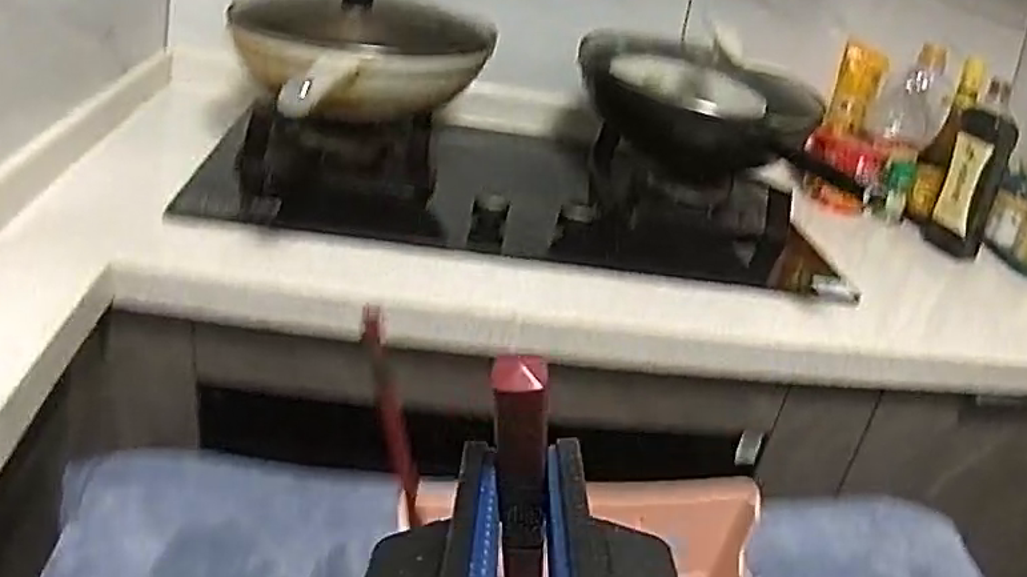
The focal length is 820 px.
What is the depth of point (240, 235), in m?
0.771
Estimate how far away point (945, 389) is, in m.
0.824
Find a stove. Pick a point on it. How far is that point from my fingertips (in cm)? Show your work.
Where the fingertips would meet: at (518, 464), depth ≈ 13.1 cm
Stove: at (418, 183), depth ≈ 95.3 cm
Forward = object depth − fingertip depth = 95.3 − 13.1 = 82.2 cm
Right of the fingertips ≈ -11.8 cm
Down from the fingertips ≈ -11.3 cm
Total distance = √(forward² + right² + down²) = √(82.2² + (-11.8)² + (-11.3)²) = 83.8 cm
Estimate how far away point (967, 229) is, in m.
1.076
